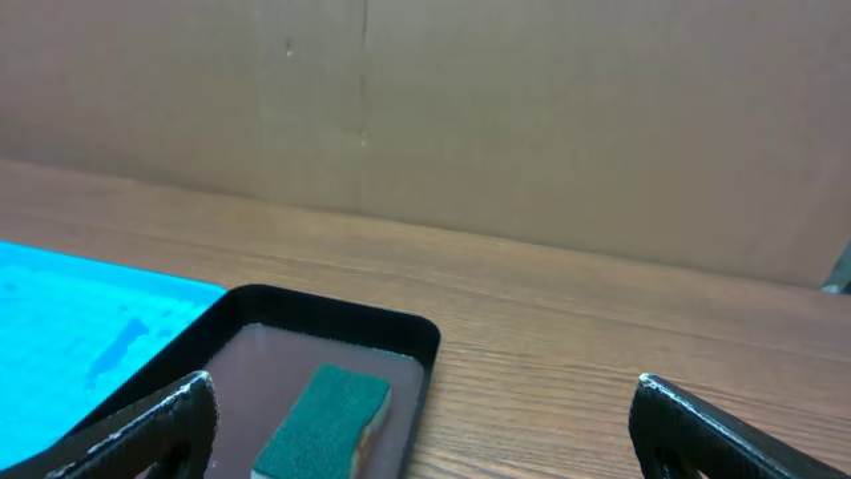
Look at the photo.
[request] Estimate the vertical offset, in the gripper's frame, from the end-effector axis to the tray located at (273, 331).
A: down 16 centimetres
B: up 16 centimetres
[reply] A: down 16 centimetres
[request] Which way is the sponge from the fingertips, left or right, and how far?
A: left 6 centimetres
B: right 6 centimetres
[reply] A: left 6 centimetres
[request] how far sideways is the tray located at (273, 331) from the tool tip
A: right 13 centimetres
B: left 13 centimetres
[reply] B: left 13 centimetres
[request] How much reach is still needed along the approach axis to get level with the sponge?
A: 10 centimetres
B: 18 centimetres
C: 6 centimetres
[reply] A: 10 centimetres
